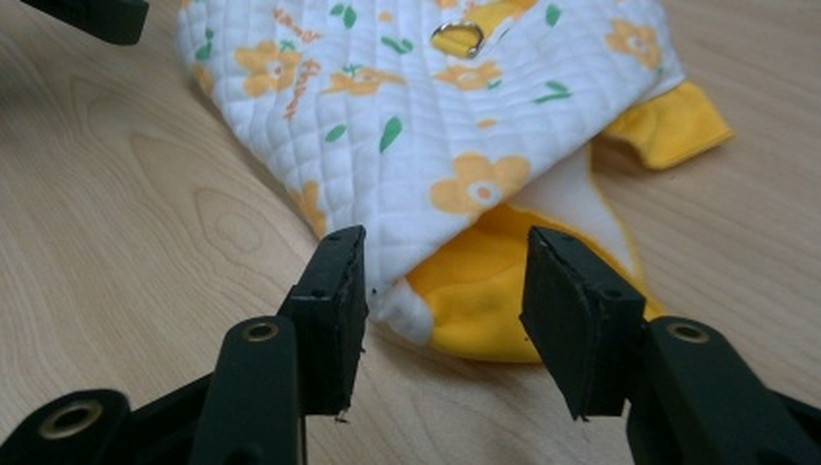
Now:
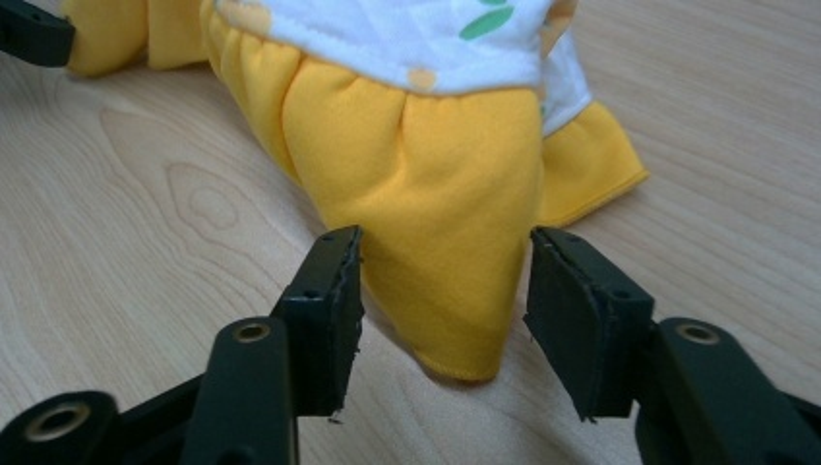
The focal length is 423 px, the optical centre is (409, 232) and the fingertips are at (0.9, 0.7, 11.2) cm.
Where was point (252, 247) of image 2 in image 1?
[275, 270]
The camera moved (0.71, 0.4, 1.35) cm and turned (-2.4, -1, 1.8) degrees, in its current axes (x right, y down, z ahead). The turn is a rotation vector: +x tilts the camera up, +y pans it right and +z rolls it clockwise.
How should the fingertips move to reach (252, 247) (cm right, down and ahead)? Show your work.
Same point in image 1: (275, 270)
Lens distortion: small
With the camera's turn undone = (275, 270) rotated by (2.4, 1, -1.8) degrees = (284, 256)
Parallax in x = 284 - 252 = 32 px
Pixels from centre = 284 - 409 = -125 px
Depth = (focal length × move right - pixels from centre × move ahead) / parallax = (423 × 0.71 - (-125) × 1.35) / 32 = (300.33 - (-168.75)) / 32 = 469.08 / 32 = 14.7 cm
Right of the camera = (x - centre x) × depth / focal length = (252 - 409) × 14.7 / 423 = -5.5 cm
Down from the camera = (y - centre y) × depth / focal length = (247 - 232) × 14.7 / 423 = 0.5 cm
Offset = (right, down, depth) - fingertips = (-5.5, 0.5, 14.7) - (0.9, 0.7, 11.2) = (-6.4, -0.2, 3.5) cm
Is that point where the fingertips would close? no
